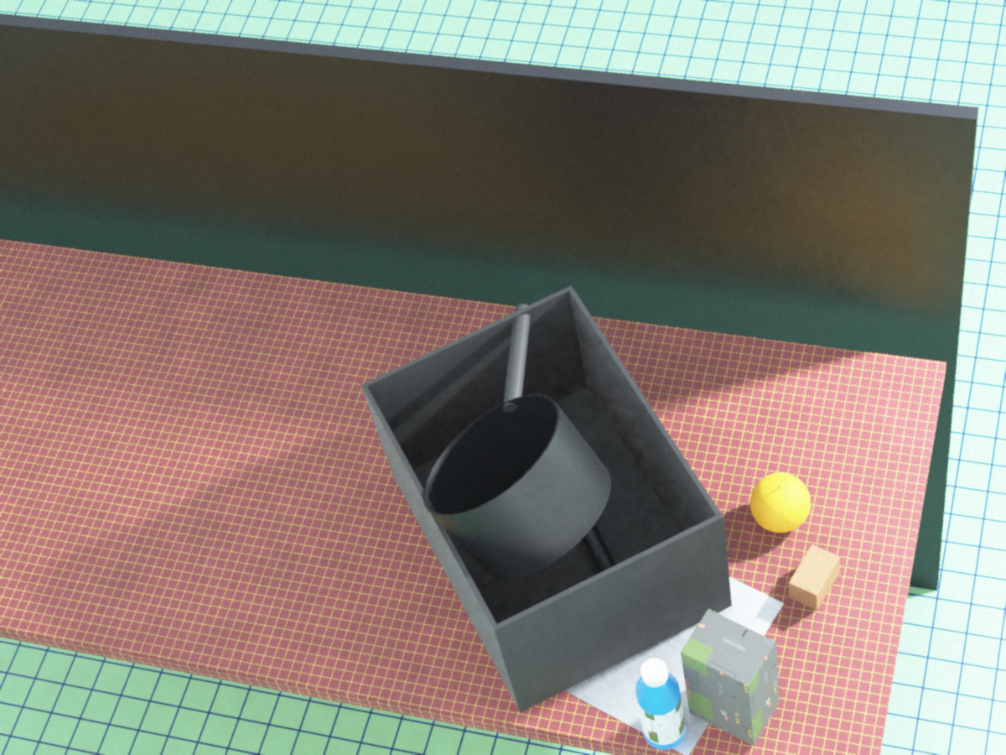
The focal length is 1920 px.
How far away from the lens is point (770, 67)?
155.44 inches

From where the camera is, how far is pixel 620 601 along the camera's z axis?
2292mm

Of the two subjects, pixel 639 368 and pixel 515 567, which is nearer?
pixel 515 567

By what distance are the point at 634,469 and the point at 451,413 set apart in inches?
10.01

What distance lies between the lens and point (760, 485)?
2.45 meters

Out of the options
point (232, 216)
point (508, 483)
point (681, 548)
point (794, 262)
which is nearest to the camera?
point (681, 548)

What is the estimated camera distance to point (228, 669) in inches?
97.70

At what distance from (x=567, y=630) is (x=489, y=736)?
37.45 inches

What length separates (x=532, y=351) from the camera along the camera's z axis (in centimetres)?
253.5

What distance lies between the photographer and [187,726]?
128.92 inches

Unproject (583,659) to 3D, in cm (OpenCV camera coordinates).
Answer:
(9.8, 34.6, 235.7)

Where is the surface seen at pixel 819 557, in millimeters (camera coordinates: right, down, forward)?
(396, 225, 2407)

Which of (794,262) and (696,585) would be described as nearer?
(696,585)

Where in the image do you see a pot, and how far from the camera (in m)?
(499, 460), 2.409 m

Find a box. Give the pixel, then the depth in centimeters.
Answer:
(731,676), 219.4 centimeters

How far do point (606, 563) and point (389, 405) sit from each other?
1.131ft

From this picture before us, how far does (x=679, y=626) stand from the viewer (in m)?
2.41

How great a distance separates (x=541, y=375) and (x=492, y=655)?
0.40 metres

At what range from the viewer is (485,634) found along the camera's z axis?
2.35 meters
